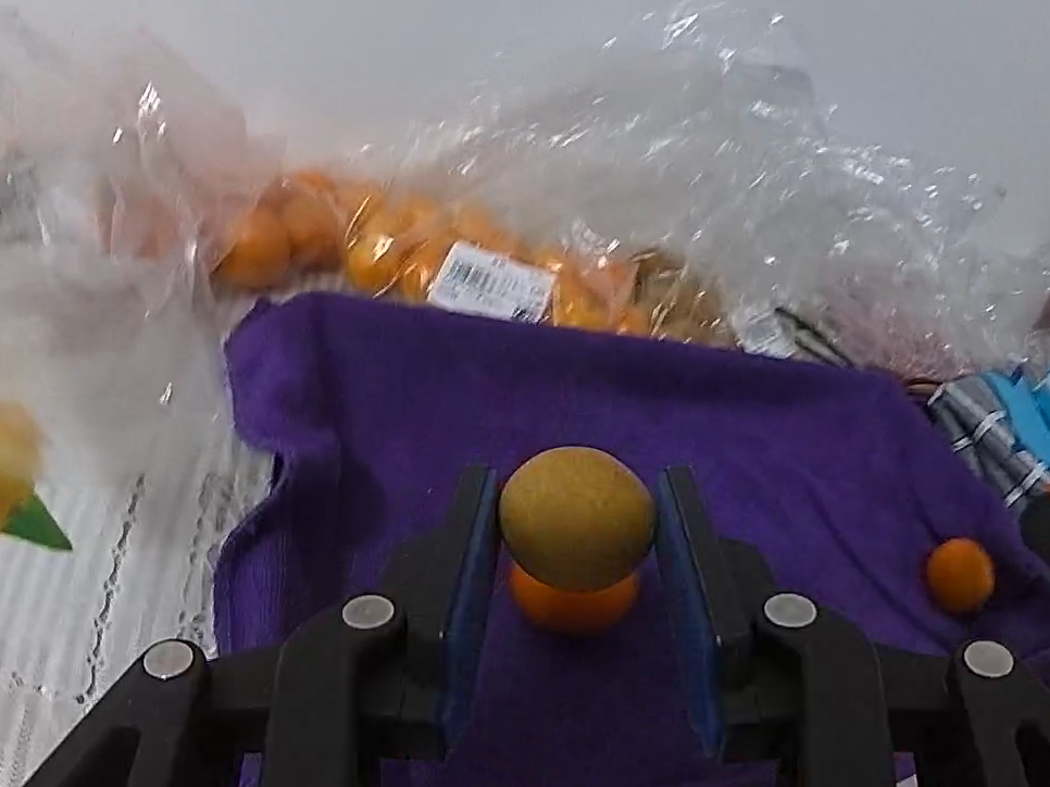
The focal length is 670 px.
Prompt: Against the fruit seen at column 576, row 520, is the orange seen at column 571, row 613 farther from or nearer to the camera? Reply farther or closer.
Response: farther

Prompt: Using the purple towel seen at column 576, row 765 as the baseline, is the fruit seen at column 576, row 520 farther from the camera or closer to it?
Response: closer

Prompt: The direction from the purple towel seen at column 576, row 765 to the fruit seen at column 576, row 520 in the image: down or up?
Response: up

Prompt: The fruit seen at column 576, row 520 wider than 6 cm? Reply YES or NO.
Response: NO.

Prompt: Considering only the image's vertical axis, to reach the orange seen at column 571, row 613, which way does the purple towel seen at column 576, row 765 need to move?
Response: up

